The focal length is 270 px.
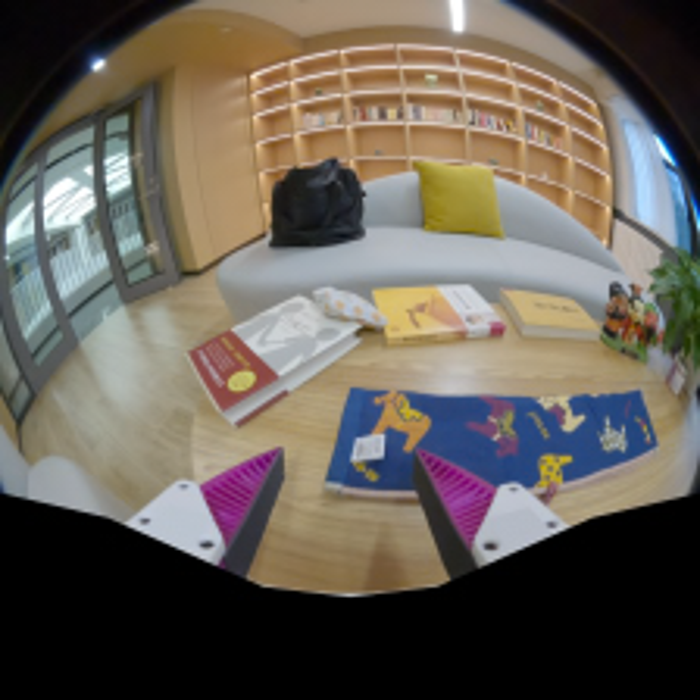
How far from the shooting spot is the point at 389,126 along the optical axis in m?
1.97

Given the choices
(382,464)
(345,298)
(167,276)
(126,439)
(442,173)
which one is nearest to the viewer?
(382,464)

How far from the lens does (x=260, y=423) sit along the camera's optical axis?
0.30 metres

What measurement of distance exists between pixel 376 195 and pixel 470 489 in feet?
4.46

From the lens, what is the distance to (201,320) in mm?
1473

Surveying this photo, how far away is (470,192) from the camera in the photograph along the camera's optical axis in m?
1.03

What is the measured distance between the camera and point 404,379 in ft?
1.12

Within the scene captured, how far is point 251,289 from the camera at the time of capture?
84.0 centimetres

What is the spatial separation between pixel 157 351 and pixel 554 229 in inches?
89.94

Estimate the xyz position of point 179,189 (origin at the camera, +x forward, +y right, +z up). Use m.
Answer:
(1.553, -1.355, 1.269)

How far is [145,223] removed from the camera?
174.2 centimetres

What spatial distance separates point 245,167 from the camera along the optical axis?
2162 millimetres

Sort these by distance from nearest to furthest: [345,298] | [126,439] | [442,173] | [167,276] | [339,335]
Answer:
[339,335] < [345,298] < [126,439] < [442,173] < [167,276]

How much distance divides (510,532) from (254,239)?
304.0 centimetres

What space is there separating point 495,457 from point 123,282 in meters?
2.83

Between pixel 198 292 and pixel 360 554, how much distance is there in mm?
2085

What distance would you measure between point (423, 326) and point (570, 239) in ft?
4.52

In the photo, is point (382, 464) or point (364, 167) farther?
point (364, 167)

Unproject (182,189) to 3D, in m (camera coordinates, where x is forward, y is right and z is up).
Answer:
(1.578, -1.340, 1.278)

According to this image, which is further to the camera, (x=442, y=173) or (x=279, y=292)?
(x=442, y=173)

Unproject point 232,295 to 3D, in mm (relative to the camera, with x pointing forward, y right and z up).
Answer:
(911, -424, 194)

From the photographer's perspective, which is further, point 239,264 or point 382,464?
point 239,264

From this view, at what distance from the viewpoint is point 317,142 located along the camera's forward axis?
90.39 inches
